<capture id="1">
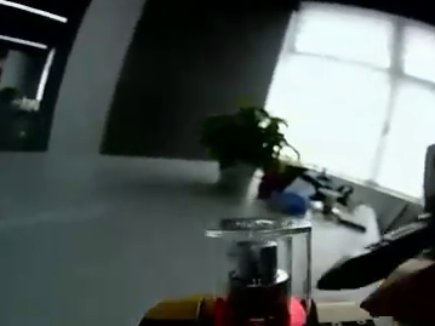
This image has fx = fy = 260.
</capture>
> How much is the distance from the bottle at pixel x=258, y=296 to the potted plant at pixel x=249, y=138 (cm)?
Straight line: 89.0 cm.
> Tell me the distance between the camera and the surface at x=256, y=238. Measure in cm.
It's about 8.3 cm away.
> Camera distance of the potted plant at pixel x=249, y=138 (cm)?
It's about 95.1 cm away.
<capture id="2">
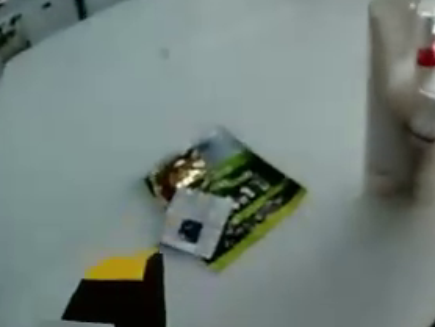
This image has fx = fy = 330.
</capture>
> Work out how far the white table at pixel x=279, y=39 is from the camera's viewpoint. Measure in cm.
Its depth is about 54.9 cm.
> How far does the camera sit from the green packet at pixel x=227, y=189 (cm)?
Somewhere near 33.0 cm.
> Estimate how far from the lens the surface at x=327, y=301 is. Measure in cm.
22.9 cm, roughly.
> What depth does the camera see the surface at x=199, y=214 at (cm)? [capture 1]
I'd estimate 63.4 cm.
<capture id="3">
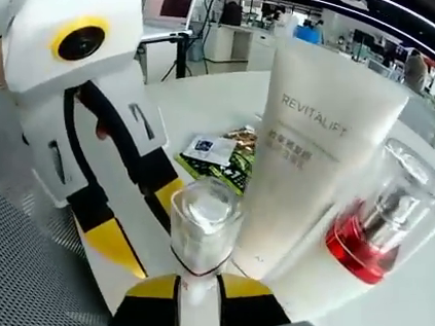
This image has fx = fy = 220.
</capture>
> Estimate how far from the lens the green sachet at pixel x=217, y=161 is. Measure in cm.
29.4 cm or so.
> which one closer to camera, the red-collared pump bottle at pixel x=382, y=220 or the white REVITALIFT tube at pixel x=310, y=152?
That would be the red-collared pump bottle.
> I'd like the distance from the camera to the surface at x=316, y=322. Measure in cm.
Around 14.4 cm.
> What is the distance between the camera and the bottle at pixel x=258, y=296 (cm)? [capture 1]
Maybe 7.7 cm.
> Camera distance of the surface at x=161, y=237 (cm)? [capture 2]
I'd say 31.1 cm.
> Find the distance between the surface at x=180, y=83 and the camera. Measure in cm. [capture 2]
That's 50.8 cm.
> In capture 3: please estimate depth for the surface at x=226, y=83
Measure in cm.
Roughly 56.6 cm.
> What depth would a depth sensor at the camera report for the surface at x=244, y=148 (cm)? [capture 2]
Estimated at 36.7 cm.
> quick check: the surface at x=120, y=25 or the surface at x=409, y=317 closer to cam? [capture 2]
The surface at x=409, y=317.
